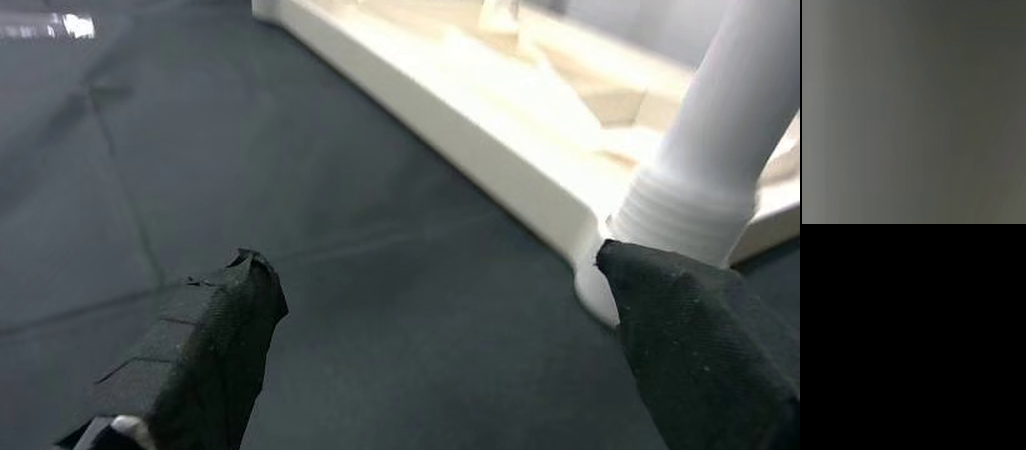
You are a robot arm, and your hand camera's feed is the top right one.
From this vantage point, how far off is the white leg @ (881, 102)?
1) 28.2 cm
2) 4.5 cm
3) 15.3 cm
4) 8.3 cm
2)

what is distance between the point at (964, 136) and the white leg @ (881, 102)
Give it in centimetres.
0.9 cm

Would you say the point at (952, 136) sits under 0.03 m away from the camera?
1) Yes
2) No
2)

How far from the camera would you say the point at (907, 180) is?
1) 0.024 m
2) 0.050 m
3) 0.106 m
2)

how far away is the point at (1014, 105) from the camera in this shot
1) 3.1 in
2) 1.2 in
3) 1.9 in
3)

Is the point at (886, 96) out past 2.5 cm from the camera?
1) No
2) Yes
2)

